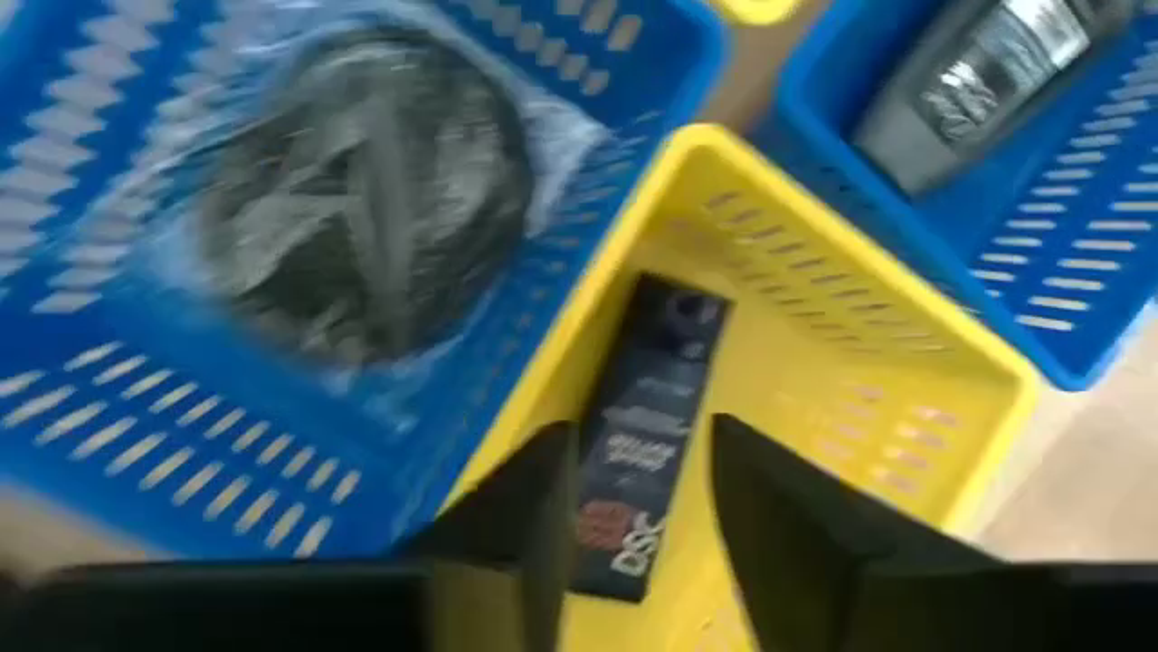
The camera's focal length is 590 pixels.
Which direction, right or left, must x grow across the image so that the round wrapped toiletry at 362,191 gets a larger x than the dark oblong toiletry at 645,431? Left
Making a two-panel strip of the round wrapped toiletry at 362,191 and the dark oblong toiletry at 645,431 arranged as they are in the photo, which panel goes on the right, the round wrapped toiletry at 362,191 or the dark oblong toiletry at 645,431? The dark oblong toiletry
